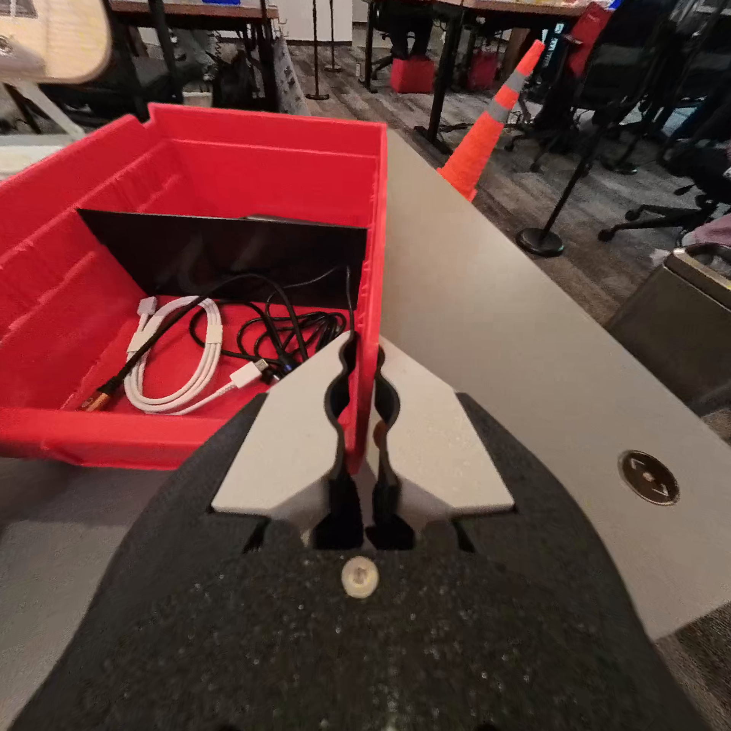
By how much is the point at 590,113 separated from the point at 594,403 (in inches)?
166.51

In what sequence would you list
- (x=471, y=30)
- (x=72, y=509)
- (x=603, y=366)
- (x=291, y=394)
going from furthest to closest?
(x=471, y=30) > (x=603, y=366) > (x=72, y=509) > (x=291, y=394)

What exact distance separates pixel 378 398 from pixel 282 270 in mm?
168

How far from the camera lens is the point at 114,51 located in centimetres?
101.4

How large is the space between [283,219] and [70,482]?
0.263 m

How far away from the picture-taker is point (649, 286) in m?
1.026

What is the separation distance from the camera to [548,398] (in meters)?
0.233

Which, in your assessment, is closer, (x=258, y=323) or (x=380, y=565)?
(x=380, y=565)

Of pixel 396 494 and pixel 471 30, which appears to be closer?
pixel 396 494

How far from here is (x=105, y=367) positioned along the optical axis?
21.6 centimetres

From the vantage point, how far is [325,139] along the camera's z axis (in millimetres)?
282

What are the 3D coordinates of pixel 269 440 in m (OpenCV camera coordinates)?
(-0.025, 0.019, 0.079)

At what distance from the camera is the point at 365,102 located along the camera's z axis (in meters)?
3.191

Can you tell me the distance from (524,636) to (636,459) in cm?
22.9

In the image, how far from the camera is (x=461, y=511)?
6.3 centimetres

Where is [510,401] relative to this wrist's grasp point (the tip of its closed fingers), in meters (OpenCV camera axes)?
(0.109, 0.042, 0.077)

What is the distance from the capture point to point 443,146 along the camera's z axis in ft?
7.906

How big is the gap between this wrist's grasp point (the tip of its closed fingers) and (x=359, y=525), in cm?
10.7

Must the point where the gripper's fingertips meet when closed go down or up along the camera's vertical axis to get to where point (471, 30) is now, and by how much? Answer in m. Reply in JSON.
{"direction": "up", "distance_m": 3.920}

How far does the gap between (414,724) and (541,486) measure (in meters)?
0.048

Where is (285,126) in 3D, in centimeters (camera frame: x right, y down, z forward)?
(-7.2, -21.5, 27.6)

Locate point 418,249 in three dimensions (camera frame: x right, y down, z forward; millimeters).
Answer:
(60, -131, 348)

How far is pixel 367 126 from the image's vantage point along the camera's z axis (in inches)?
10.75

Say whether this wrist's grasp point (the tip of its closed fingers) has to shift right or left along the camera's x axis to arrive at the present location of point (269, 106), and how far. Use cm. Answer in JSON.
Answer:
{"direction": "left", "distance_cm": 56.9}

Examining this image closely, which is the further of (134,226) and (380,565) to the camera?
(134,226)

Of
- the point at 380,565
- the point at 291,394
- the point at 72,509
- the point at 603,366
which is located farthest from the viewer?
the point at 603,366

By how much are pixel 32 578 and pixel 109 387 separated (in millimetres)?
101
